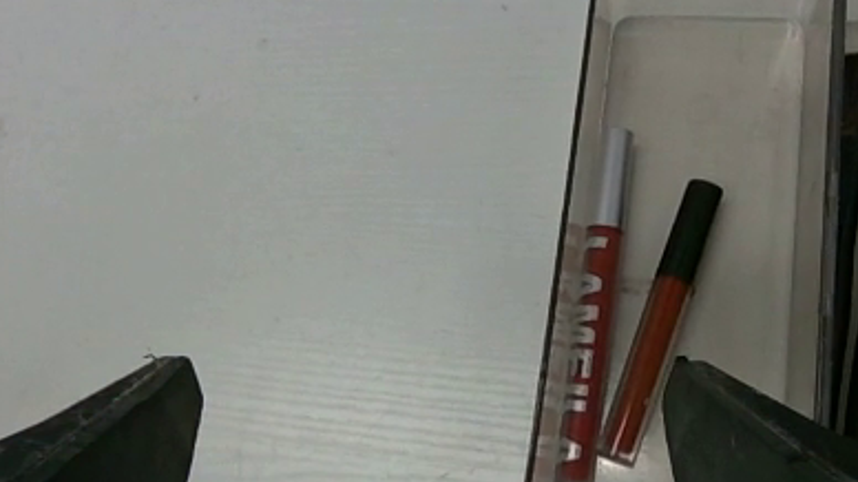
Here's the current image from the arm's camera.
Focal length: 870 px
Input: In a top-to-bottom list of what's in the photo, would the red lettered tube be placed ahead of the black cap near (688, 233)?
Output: no
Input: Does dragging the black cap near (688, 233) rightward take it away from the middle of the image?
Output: yes
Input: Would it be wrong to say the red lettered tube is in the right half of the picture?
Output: no
